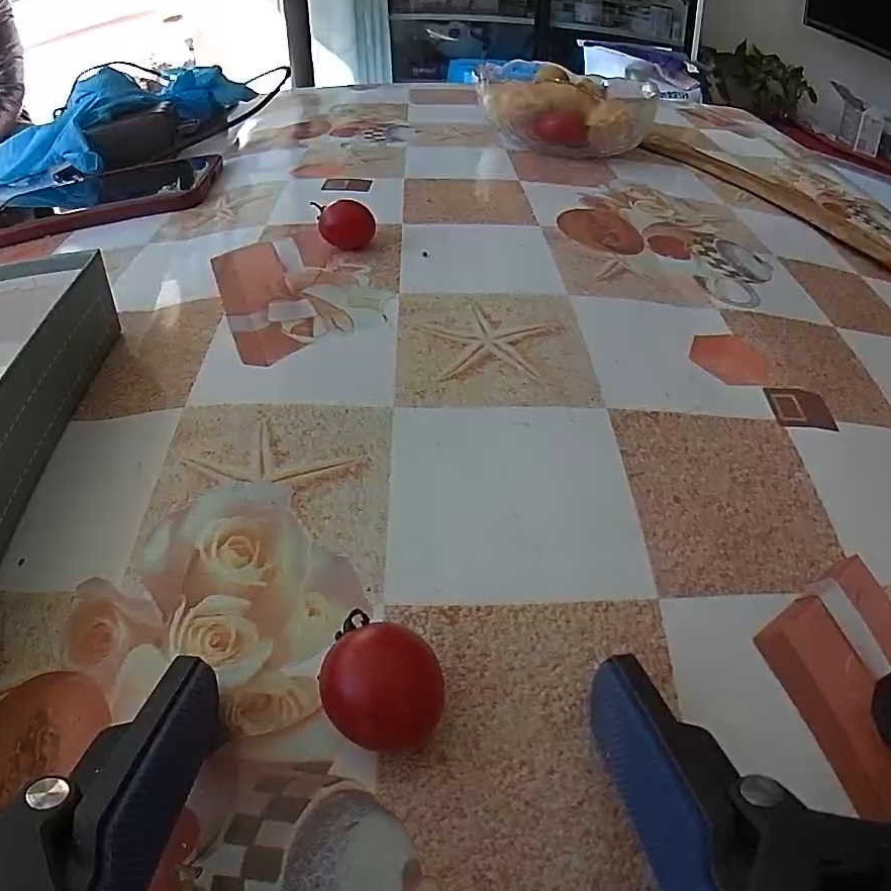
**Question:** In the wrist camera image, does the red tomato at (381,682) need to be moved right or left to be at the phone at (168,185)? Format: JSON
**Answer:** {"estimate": "left"}

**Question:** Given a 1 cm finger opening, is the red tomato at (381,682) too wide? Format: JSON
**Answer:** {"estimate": true}

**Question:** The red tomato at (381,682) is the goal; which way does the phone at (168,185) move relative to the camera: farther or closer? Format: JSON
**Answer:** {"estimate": "closer"}

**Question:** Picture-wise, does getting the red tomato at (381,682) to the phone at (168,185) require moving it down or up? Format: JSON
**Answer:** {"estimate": "up"}

